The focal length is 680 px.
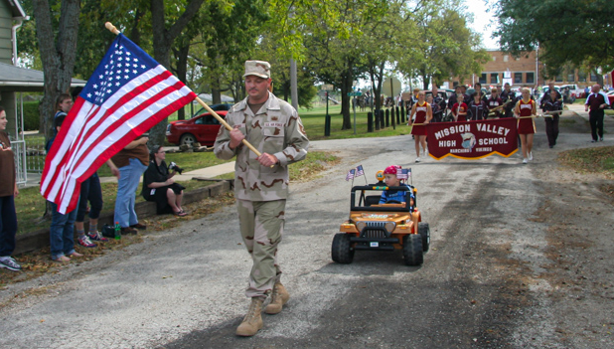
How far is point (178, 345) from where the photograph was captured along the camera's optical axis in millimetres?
5327

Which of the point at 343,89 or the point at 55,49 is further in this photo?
the point at 343,89

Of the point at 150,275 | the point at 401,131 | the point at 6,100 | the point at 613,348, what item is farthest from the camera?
the point at 401,131

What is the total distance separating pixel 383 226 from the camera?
25.3 ft

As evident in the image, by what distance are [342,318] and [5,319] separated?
3075mm

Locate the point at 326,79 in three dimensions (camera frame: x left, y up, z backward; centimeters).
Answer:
(-116, 583, -4208)

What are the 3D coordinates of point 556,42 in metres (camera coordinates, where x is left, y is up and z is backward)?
(-11.73, 6.20, -32.98)

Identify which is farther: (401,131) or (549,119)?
(401,131)

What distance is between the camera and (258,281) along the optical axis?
5.71 m

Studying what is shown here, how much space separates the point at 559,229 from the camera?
9.90 meters

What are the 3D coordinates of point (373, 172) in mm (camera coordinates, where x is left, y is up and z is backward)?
(-1659, 46, -17341)

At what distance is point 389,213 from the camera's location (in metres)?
8.04

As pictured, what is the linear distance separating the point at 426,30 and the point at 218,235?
154 feet

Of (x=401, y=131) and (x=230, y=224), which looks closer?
(x=230, y=224)

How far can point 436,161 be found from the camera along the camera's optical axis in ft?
63.0

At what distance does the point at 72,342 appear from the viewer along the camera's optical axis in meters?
5.42

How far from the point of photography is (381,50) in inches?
1456

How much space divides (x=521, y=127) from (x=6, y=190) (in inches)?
558

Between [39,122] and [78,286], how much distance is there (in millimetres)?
46768

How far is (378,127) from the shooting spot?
122 ft

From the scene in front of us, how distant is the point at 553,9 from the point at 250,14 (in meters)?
14.0

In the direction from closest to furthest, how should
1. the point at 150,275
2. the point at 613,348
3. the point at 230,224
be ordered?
the point at 613,348
the point at 150,275
the point at 230,224

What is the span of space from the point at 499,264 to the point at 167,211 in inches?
241
